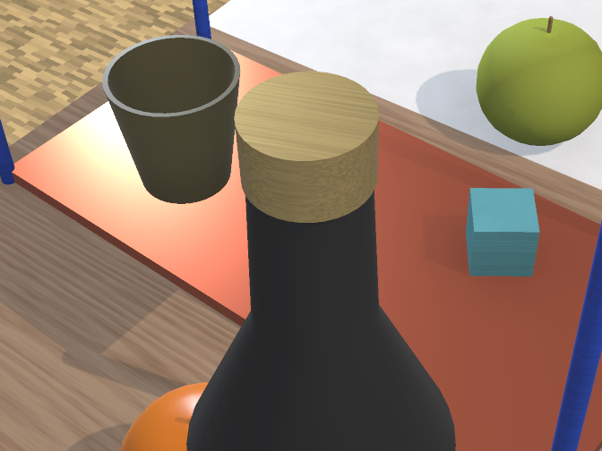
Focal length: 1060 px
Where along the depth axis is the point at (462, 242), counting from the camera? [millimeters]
About 601 mm.
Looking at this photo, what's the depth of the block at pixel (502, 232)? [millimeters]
About 558 mm.
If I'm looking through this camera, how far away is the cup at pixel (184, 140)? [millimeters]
About 589 mm.
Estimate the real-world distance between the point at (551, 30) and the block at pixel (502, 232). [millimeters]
About 149 mm.
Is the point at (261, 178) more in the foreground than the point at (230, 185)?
Yes.
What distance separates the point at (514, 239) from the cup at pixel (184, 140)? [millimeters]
About 188 mm.
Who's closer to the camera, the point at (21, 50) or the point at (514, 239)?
The point at (514, 239).
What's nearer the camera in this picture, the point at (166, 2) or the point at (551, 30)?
The point at (551, 30).
